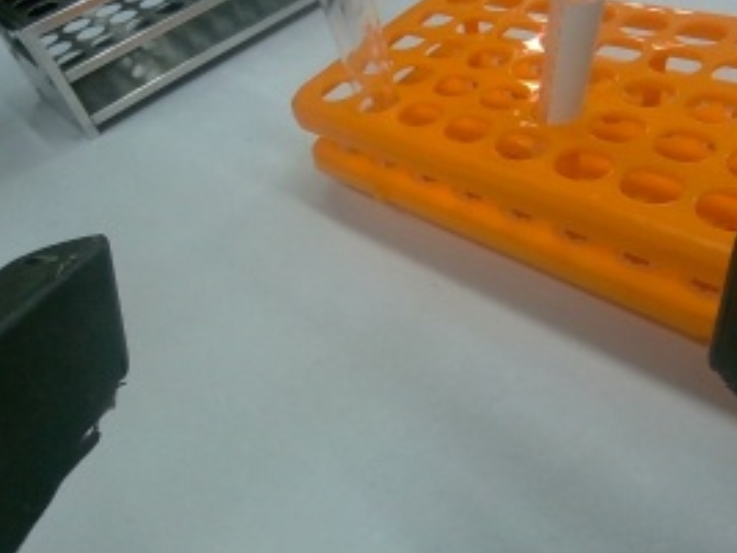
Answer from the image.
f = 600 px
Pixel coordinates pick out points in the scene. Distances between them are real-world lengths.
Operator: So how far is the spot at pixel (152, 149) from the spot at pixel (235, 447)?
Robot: That's roughly 0.210 m.
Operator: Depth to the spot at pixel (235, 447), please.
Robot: It's about 0.203 m away.
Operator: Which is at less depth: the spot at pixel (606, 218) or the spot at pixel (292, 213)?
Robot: The spot at pixel (606, 218) is nearer the lens.
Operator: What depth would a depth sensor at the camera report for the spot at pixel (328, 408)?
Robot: Roughly 0.206 m.
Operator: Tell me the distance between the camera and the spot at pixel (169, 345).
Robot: Estimated at 0.241 m.
